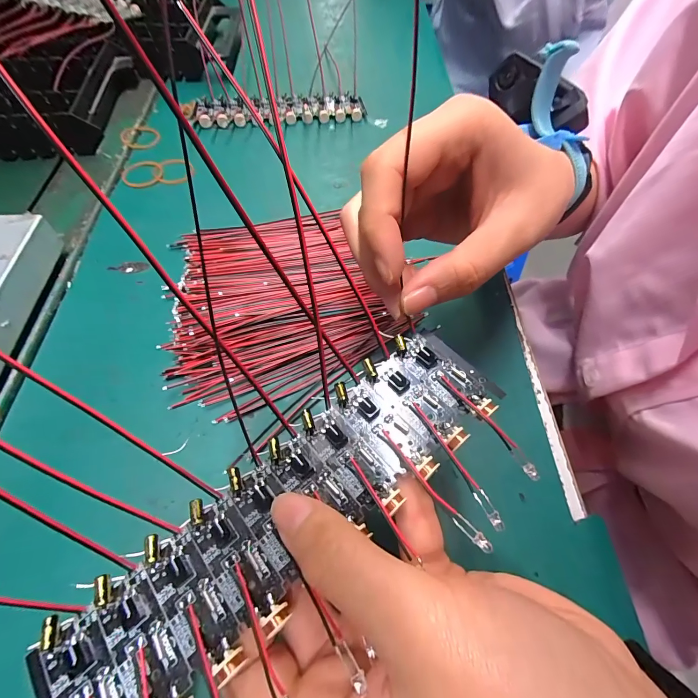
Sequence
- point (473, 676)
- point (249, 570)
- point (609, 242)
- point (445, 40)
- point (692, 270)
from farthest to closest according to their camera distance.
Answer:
point (445, 40) > point (609, 242) > point (692, 270) > point (249, 570) > point (473, 676)

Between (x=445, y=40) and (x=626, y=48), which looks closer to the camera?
(x=626, y=48)

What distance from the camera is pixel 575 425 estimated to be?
0.285 m

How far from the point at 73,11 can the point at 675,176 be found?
540 mm

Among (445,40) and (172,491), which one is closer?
(172,491)

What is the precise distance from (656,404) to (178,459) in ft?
0.798

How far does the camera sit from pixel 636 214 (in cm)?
18.8

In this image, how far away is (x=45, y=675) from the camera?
0.330ft

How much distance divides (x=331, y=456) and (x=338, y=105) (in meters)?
0.364

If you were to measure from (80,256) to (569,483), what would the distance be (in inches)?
13.35

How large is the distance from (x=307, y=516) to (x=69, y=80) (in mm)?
456

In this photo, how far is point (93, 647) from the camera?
4.05 inches

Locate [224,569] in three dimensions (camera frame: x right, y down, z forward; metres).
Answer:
(-0.039, 0.069, 0.111)

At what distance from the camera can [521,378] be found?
21.5 centimetres

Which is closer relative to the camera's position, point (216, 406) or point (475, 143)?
point (475, 143)

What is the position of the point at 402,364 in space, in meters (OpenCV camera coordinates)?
(0.021, 0.006, 0.144)

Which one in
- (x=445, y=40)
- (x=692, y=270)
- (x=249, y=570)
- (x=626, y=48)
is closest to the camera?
(x=249, y=570)

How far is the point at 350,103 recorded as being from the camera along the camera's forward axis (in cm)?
36.2

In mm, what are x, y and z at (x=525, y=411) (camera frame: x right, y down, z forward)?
(102, 36, 208)

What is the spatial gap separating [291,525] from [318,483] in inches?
0.74

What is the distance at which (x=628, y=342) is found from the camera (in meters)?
0.202

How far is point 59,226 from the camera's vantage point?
0.260m

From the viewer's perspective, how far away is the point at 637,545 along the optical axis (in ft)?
0.816
